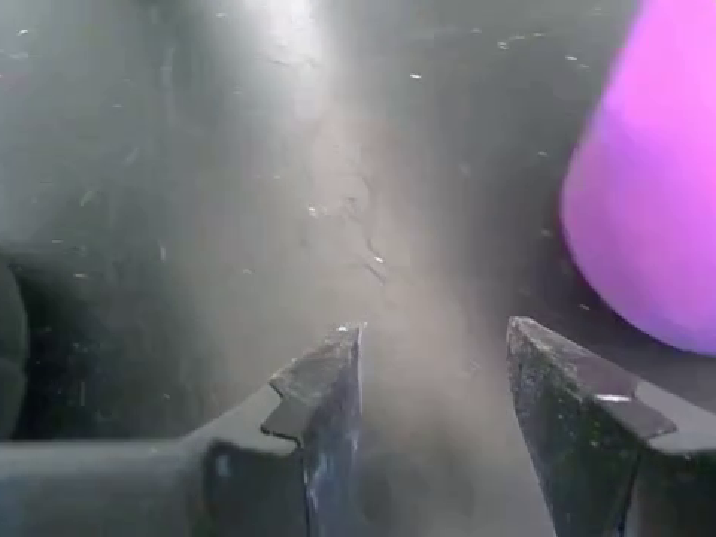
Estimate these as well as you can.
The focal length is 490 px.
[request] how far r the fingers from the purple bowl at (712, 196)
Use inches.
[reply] 2.9 inches
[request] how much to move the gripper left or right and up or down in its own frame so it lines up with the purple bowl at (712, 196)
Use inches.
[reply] right by 2.6 inches, then up by 1.2 inches
